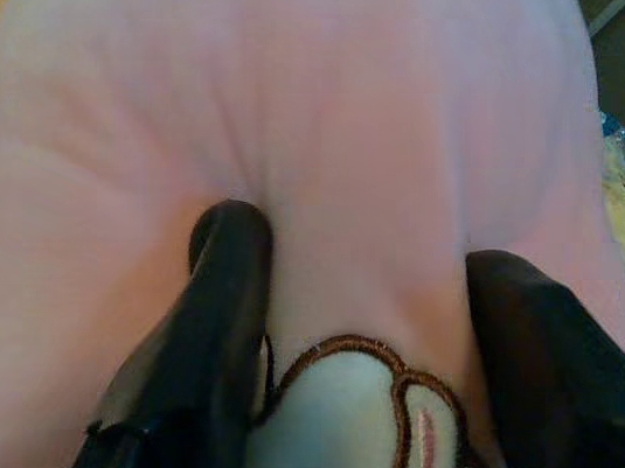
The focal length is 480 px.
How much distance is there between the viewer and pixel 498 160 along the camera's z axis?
10.7 centimetres

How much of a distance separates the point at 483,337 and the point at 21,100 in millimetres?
109

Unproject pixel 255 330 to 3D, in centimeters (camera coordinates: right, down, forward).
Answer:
(-1.0, 1.7, 8.2)

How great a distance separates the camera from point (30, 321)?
0.094m

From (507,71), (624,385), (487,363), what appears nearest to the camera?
(624,385)

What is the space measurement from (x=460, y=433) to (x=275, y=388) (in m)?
0.033

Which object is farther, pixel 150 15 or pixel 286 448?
pixel 150 15

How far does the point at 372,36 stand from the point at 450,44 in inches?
0.69

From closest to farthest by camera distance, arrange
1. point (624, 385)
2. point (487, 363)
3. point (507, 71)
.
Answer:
point (624, 385) → point (487, 363) → point (507, 71)

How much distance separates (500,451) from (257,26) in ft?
0.311

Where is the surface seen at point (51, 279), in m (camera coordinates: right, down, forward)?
(-0.052, 0.009, 0.097)

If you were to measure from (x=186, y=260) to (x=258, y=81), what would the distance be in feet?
0.134

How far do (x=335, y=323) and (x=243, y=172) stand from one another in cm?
3.8

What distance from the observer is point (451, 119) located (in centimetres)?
9.6

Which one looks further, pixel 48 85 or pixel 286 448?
pixel 48 85

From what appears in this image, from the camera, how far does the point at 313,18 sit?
3.89 inches

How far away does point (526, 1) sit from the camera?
118 millimetres

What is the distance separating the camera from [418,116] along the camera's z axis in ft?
0.306

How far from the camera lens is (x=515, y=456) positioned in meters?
0.076

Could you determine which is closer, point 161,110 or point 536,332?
point 536,332

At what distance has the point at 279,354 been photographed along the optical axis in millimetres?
87

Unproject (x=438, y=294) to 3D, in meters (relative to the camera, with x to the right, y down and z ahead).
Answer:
(0.024, 0.011, 0.089)

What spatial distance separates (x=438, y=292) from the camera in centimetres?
8.9
